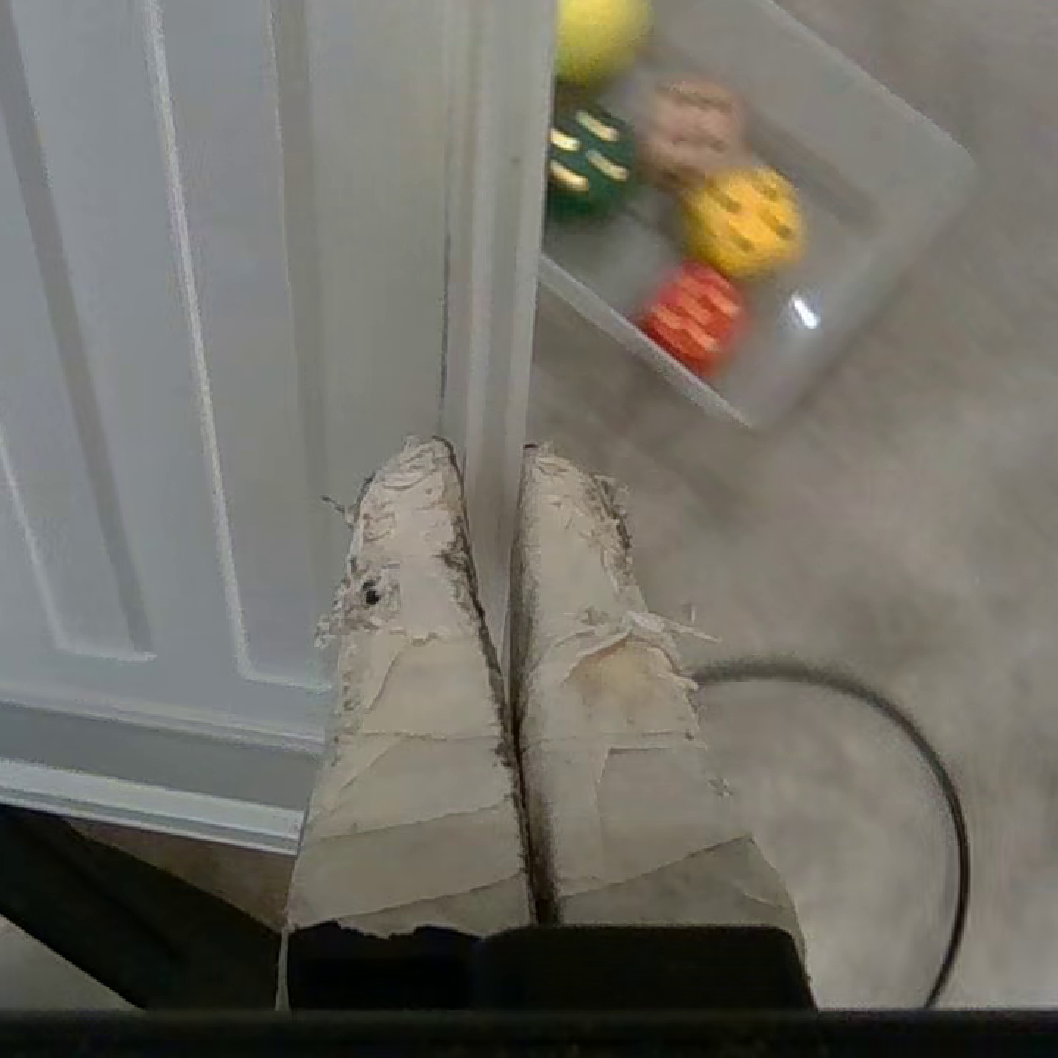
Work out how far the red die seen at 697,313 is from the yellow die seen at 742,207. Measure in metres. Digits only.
0.061

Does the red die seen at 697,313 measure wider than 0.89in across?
yep

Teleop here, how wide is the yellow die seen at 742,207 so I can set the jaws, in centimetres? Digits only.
5.8

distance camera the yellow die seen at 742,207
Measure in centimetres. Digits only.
50.2

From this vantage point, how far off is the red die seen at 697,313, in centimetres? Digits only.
50.6

